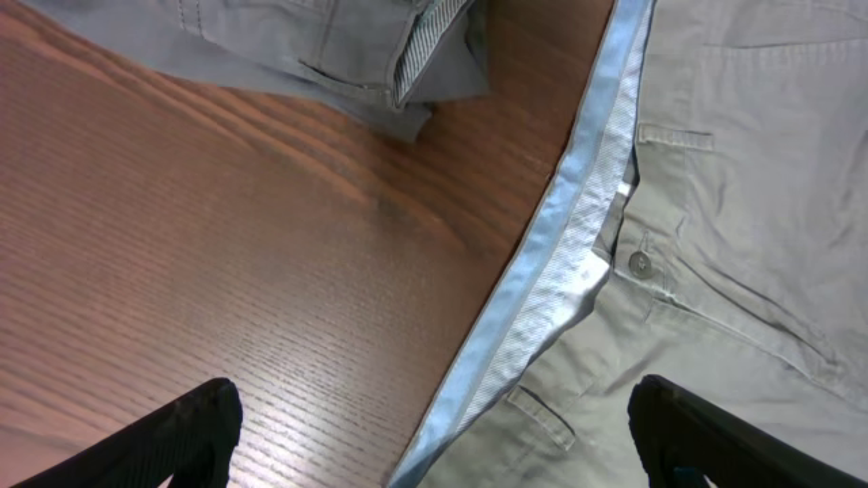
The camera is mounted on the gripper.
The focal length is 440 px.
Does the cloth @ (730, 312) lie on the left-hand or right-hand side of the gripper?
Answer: right
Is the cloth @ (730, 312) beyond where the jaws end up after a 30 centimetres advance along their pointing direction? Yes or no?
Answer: No.
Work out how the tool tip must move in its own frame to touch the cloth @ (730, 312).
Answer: Right by 19.5 centimetres, then down by 9.6 centimetres, then forward by 17.1 centimetres.
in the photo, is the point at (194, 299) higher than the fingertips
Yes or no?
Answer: Yes.
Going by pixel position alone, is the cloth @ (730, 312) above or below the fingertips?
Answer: Above.
